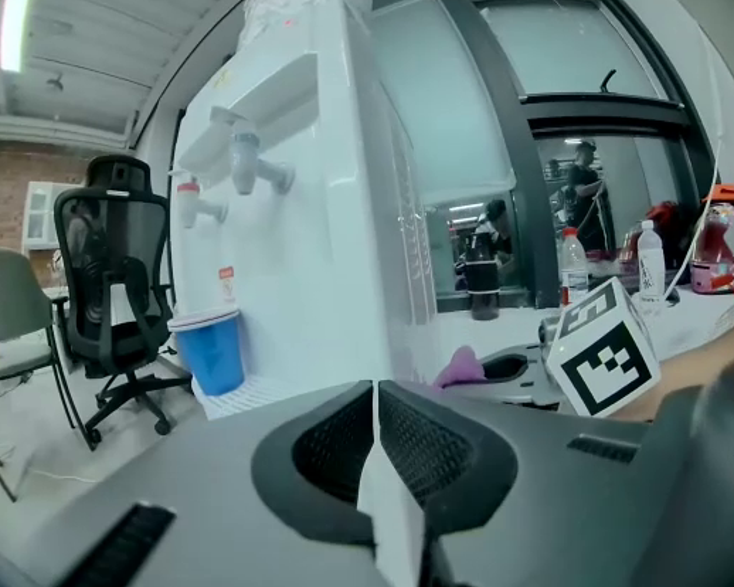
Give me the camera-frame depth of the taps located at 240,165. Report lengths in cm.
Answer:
12.5 centimetres
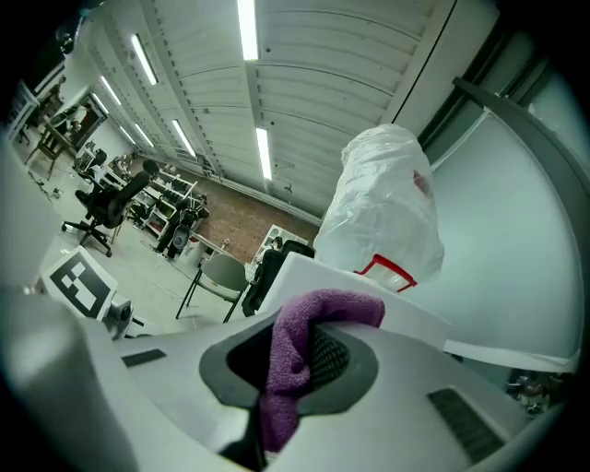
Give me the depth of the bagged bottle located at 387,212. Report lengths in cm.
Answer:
20.3 centimetres
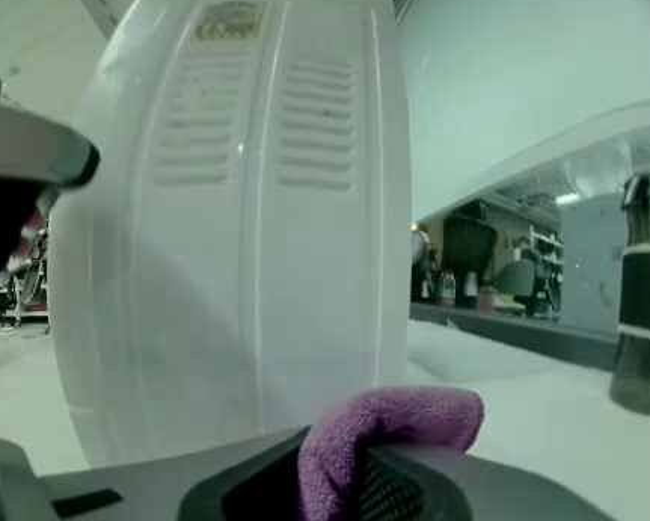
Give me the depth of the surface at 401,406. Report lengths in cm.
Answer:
7.4 centimetres
